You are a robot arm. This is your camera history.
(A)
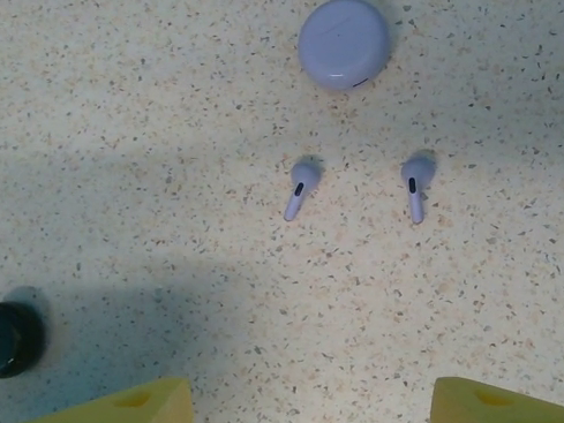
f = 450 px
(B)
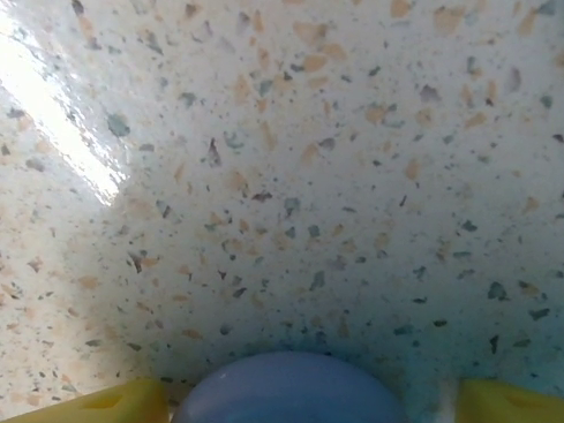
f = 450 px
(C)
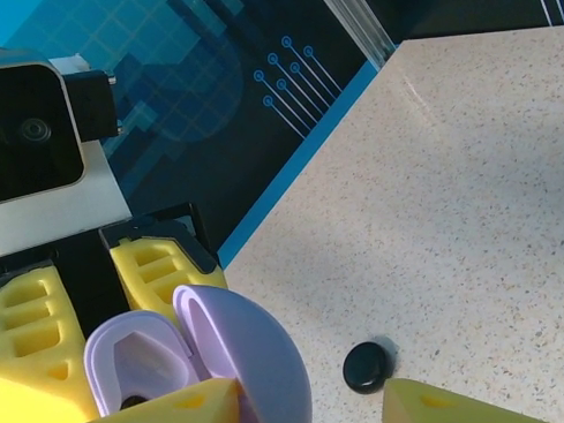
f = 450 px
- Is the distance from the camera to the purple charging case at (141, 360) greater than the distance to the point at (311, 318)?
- No
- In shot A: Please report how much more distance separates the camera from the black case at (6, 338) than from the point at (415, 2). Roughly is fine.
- About 4 cm
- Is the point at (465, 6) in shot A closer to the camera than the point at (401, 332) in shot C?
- Yes
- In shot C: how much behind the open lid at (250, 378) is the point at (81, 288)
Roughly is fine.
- About 7 cm
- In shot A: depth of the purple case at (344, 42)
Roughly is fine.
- About 24 cm
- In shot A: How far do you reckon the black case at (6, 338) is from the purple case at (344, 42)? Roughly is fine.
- About 27 cm
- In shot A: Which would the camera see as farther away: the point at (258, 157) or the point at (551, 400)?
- The point at (258, 157)
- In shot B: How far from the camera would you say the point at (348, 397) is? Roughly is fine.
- About 7 cm
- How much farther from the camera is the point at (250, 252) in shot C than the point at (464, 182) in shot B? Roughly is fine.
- 62 cm
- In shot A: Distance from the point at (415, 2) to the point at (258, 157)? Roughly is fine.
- About 12 cm
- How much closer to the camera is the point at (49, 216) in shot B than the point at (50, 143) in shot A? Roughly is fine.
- 24 cm
